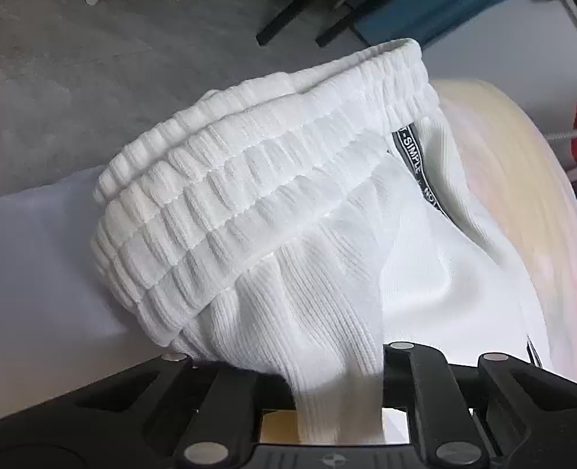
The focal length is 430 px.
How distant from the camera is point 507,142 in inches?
21.16

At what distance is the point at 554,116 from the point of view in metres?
1.53

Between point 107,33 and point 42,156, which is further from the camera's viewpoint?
point 107,33

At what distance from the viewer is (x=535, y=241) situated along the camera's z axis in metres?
0.48

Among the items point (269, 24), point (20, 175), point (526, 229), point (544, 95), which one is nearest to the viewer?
point (526, 229)

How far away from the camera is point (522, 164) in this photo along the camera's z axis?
0.54 meters

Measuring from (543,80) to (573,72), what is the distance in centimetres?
14.2

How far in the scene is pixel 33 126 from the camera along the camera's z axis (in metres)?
0.79

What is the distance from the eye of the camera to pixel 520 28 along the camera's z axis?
1492 mm

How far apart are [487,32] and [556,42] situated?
311 millimetres

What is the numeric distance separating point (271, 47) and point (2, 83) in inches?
35.72

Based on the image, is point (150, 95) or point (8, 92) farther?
point (150, 95)

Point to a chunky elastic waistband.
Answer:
(261, 180)

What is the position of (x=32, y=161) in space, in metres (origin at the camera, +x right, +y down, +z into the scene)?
(-0.529, -0.144, 0.774)

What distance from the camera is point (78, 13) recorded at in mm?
928

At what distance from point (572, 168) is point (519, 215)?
1.10 meters

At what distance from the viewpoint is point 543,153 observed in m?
0.62

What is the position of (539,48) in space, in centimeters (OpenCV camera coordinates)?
(102.9, -77.9, 147.6)
